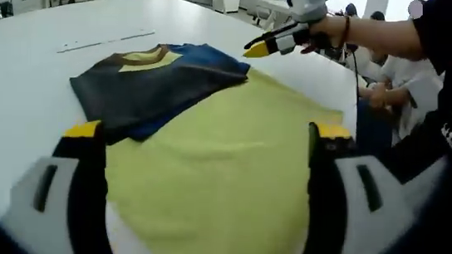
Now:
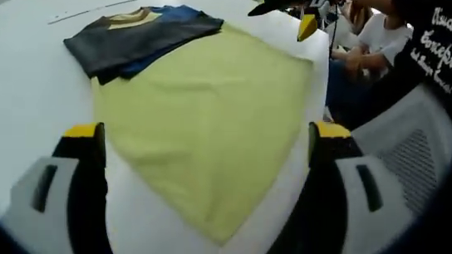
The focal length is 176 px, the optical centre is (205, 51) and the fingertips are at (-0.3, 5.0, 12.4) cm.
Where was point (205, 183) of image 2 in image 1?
out of view
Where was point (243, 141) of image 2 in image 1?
[262, 219]
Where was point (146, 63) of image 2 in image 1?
[161, 123]
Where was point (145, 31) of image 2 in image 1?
[162, 79]
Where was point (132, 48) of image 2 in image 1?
[146, 102]
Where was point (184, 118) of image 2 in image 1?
[201, 195]
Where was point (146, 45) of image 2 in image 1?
[162, 99]
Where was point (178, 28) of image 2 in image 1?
[198, 76]
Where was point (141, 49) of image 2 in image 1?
[156, 105]
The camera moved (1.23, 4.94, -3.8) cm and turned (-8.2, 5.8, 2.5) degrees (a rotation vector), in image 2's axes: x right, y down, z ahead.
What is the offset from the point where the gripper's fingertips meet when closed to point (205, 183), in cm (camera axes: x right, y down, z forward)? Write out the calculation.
In image 1: out of view, so can't triangulate
Depth ≈ 13.0 cm
Right of the camera ≈ 0.0 cm
Down from the camera ≈ 12.2 cm
Offset = (right, down, depth) - fingertips = (0.0, 12.2, 13.0) - (-0.3, 5.0, 12.4) = (0.3, 7.2, 0.6) cm
Between the fingers? no
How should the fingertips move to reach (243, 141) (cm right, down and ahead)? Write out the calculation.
In image 1: (262, 219)
Lens distortion: too large to triangulate
Depth ≈ 17.6 cm
Right of the camera ≈ 4.3 cm
Down from the camera ≈ 10.1 cm
Offset = (right, down, depth) - fingertips = (4.3, 10.1, 17.6) - (-0.3, 5.0, 12.4) = (4.6, 5.1, 5.2) cm
Between the fingers? no
